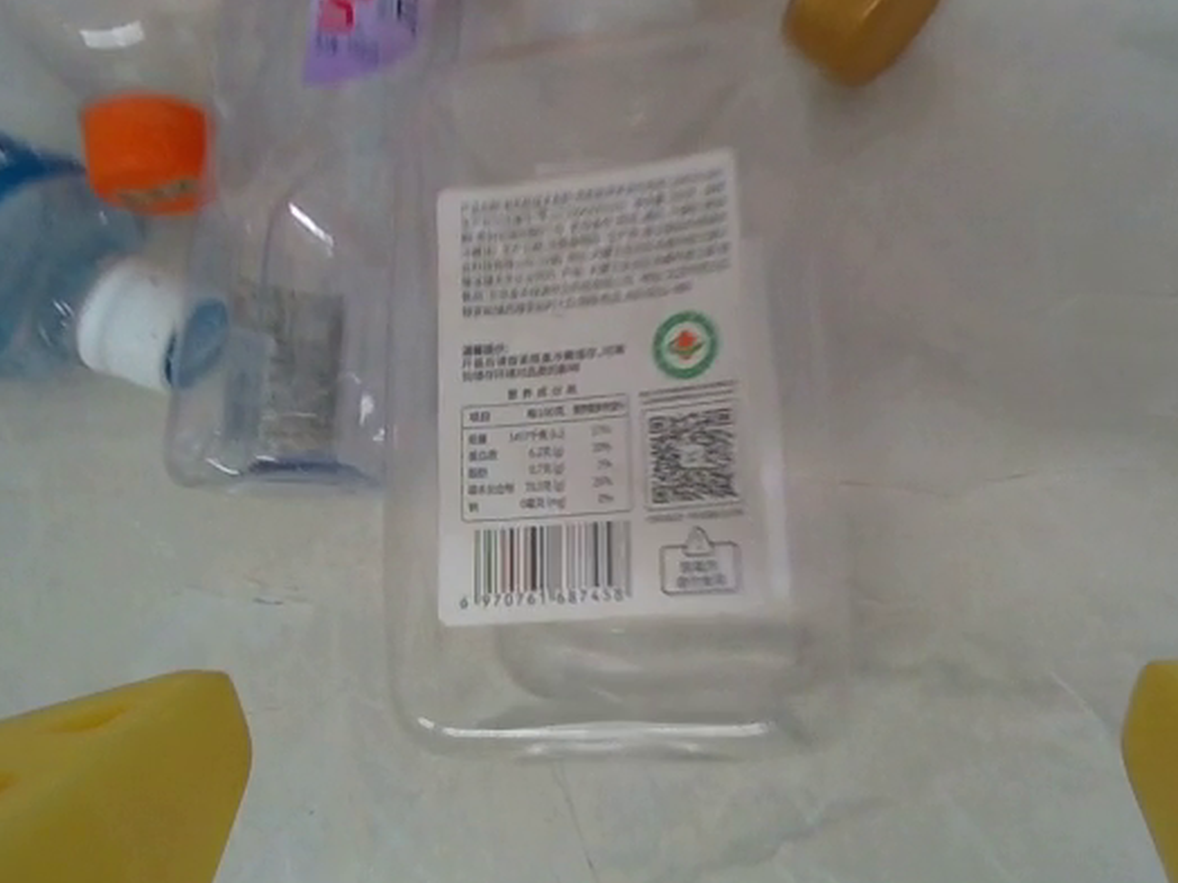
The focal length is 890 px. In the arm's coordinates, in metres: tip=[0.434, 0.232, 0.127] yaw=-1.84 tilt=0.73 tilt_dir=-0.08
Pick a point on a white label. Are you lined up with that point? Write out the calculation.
White label: pixel (601, 378)
Where the gripper would land if lowered straight down: (743, 672)
Offset right in the picture ≈ -0.024 m
Offset up in the picture ≈ 0.053 m
Picture right, in the arm's axes = (cos(yaw), sin(yaw)) = (cos(-1.84), sin(-1.84)) = (-0.266, -0.964)
Picture up, in the arm's axes = (-sin(yaw), cos(yaw)) = (0.964, -0.266)
Move = offset right × picture right + offset up × picture up = -0.024 × (-0.266, -0.964) + 0.053 × (0.964, -0.266) = (0.057, 0.009) m
New position = tip + move = (0.434, 0.232) + (0.057, 0.009) = (0.491, 0.241) m
Length of the move = √(0.057² + 0.009²) = 0.058 m
Lined up (within 0.02 m)? 0.058 ≥ 0.02, so no
